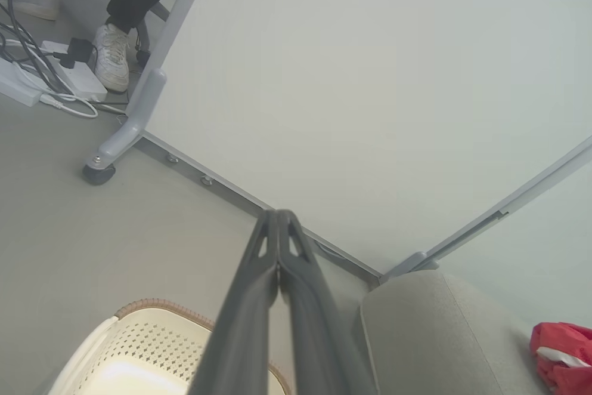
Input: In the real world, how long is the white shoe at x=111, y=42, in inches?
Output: Roughly 8.0 in at its longest.
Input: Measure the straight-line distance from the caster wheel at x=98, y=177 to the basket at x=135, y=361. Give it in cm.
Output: My estimate is 36.4 cm.
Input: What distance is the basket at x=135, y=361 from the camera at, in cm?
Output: Maybe 41.9 cm.
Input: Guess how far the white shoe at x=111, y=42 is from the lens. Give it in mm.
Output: Around 875 mm.
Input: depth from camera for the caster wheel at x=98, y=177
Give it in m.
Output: I'd say 0.599 m.
